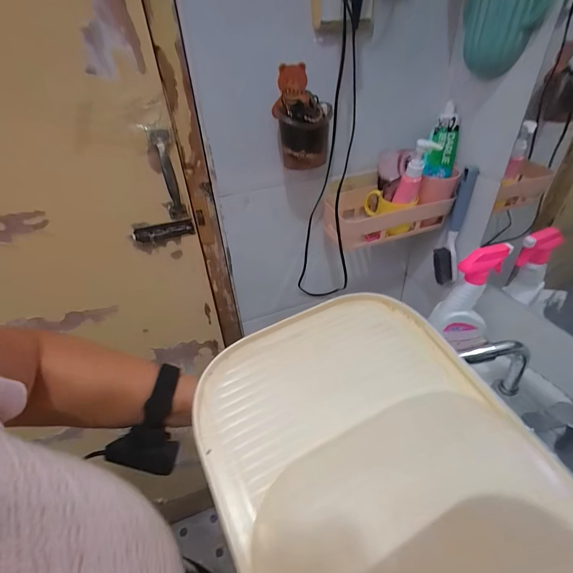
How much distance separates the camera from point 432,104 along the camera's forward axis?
62.3 centimetres

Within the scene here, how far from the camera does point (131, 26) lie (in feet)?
1.269

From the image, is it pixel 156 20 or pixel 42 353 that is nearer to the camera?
pixel 42 353

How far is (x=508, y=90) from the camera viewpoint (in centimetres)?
47.2

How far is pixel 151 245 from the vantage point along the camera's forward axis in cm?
53.3

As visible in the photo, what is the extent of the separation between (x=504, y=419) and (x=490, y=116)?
18.99 inches

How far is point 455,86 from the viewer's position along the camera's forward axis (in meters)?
0.540

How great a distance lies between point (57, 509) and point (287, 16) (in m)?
0.959

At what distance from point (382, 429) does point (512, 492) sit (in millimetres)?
86

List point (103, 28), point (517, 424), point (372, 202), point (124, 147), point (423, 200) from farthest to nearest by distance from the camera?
point (372, 202) > point (423, 200) > point (124, 147) > point (103, 28) > point (517, 424)

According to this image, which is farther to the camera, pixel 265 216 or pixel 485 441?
pixel 265 216

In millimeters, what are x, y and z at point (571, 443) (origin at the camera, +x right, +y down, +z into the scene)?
(401, 221, 455)

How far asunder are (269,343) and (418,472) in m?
0.144

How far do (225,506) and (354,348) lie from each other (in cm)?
14.8

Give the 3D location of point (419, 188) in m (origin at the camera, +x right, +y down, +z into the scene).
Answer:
(0.230, -0.169, 0.558)

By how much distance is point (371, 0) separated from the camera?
44.8 cm

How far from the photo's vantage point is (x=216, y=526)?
975mm

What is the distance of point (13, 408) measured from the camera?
0.762 feet

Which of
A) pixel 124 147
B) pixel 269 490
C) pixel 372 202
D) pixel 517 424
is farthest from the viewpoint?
pixel 372 202

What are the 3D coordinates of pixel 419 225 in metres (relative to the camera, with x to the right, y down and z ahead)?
(0.249, -0.113, 0.603)

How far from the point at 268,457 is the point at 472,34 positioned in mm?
616

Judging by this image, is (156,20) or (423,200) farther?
(423,200)

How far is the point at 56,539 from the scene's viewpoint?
0.493ft
